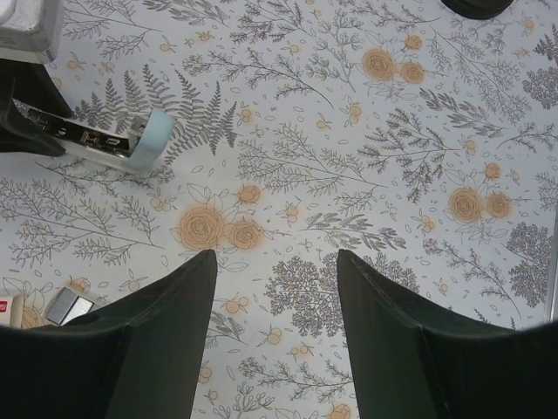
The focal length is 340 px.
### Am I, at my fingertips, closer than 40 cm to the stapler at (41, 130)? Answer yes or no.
Yes.

